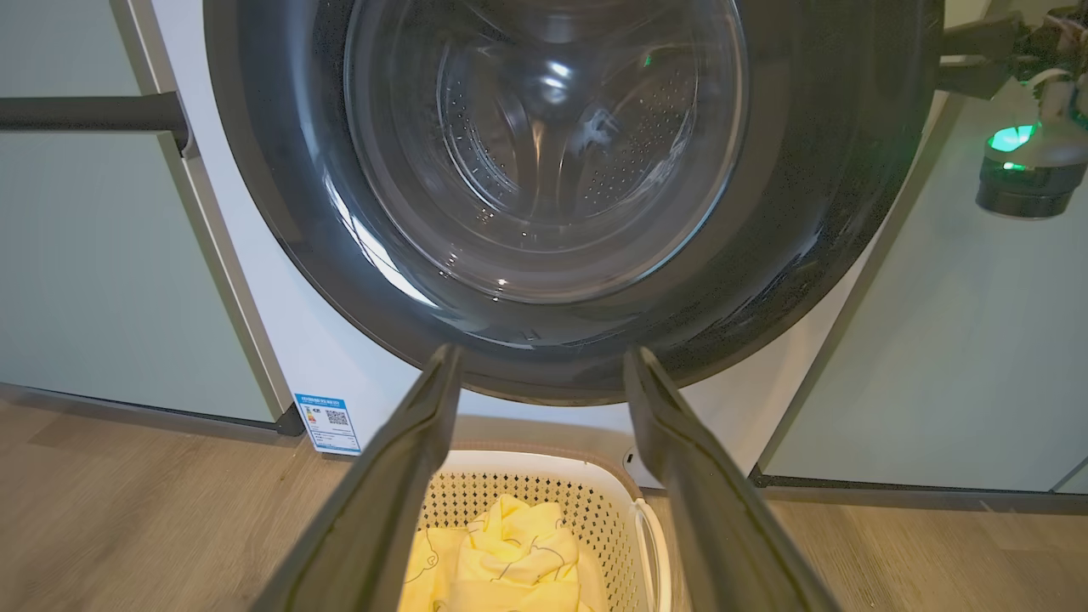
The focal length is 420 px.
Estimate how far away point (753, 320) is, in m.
0.34
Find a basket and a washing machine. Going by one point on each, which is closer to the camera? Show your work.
Basket: at (609, 517), depth ≈ 45.8 cm
Washing machine: at (549, 184), depth ≈ 36.1 cm
Depths: 36.1 < 45.8
Answer: washing machine
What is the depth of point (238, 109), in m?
0.31
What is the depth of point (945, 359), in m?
0.41
